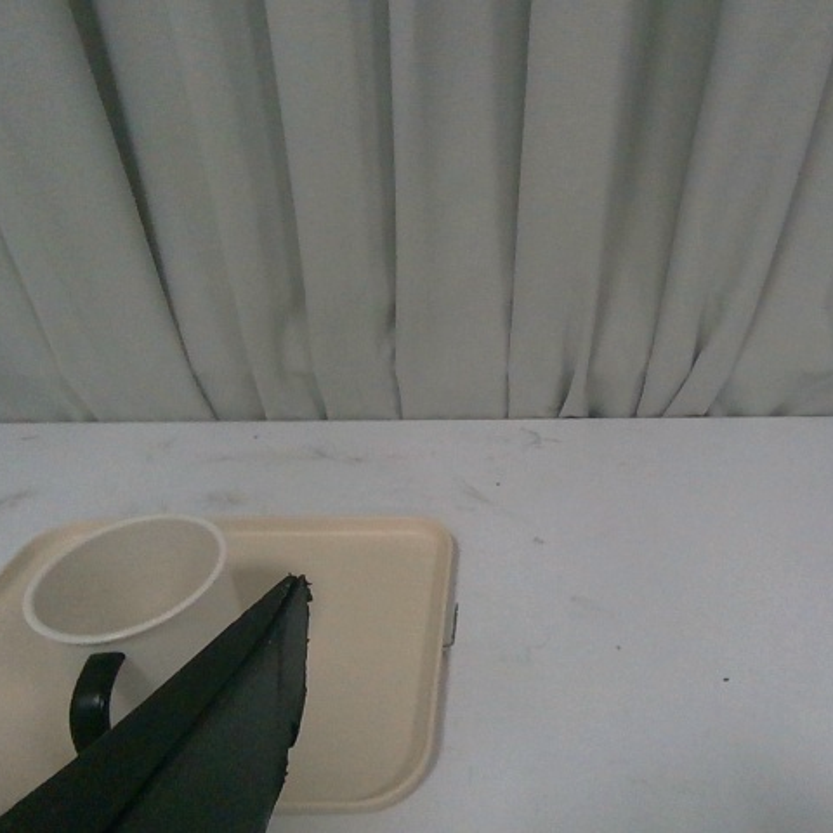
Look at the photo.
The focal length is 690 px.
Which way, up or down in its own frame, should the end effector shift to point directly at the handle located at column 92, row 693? down
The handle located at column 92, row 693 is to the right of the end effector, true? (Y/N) N
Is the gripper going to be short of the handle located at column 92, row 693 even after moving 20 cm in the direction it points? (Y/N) N
